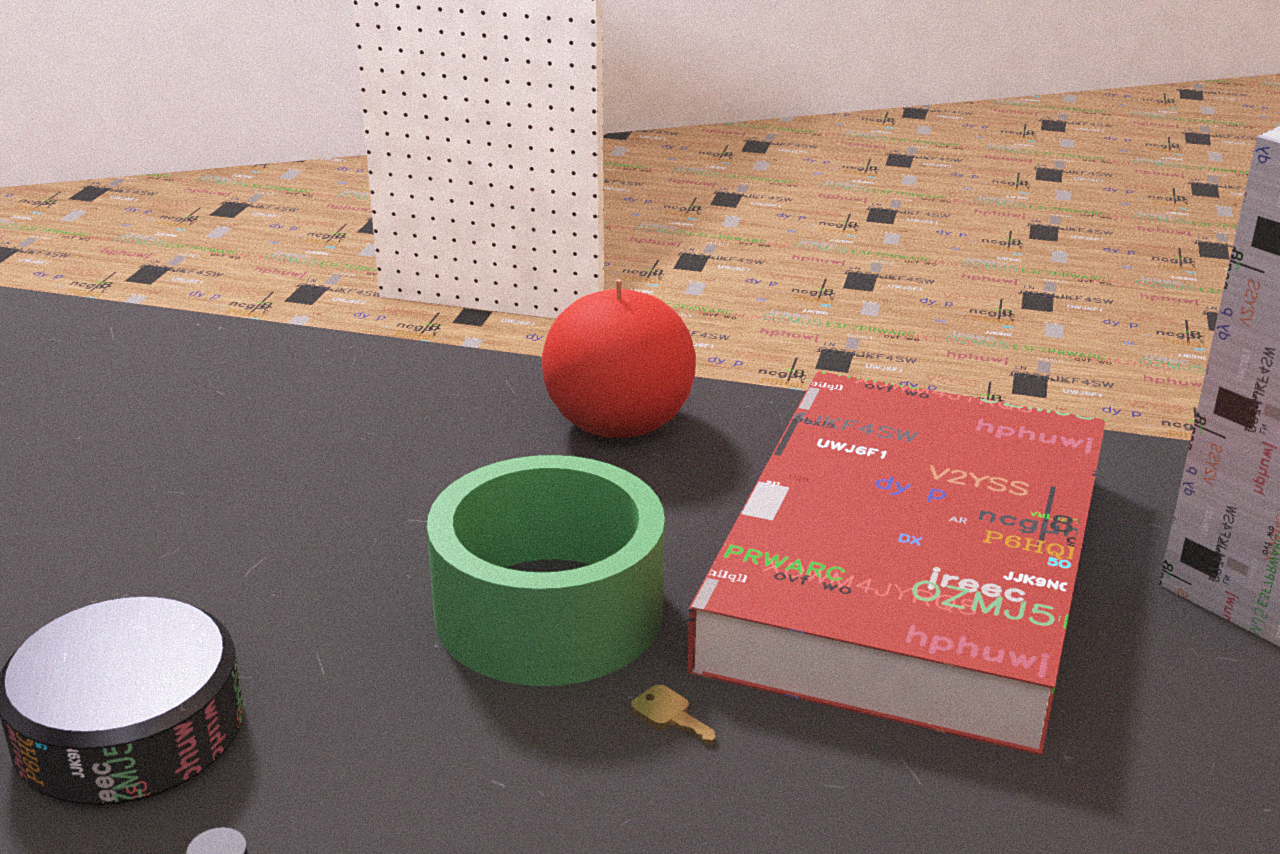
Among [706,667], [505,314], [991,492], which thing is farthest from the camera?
[505,314]

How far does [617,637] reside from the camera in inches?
24.07

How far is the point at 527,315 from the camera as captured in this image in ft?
9.50

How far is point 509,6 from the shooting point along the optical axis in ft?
8.53

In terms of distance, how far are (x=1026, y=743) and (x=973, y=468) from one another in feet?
0.49

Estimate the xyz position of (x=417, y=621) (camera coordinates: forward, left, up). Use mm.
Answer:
(646, 93, -82)

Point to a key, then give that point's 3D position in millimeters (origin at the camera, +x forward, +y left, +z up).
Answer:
(669, 712), at (593, -11, -110)

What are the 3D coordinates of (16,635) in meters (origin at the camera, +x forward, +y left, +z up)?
(0.637, 0.258, -0.086)

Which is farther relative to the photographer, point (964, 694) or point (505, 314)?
point (505, 314)

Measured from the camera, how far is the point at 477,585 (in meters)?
0.59

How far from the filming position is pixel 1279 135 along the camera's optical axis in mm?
565

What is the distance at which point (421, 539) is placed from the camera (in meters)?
0.70

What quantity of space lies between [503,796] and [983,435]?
29.1 cm

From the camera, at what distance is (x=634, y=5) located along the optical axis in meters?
3.61

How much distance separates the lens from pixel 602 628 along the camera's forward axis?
1.982 feet

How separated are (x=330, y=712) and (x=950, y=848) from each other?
239mm

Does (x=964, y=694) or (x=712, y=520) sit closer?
(x=964, y=694)

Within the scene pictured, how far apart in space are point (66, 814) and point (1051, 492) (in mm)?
418
